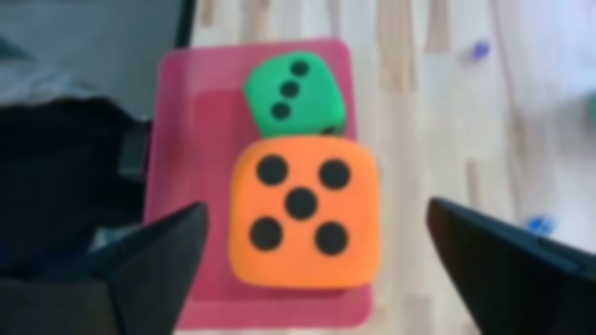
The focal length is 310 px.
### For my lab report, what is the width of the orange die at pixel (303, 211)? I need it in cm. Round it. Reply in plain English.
I'd estimate 8 centimeters.

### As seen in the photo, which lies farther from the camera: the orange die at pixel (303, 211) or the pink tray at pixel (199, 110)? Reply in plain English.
The pink tray is the farther one.

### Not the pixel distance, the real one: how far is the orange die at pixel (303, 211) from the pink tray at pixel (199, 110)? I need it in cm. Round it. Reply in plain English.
Looks like 24 centimeters.

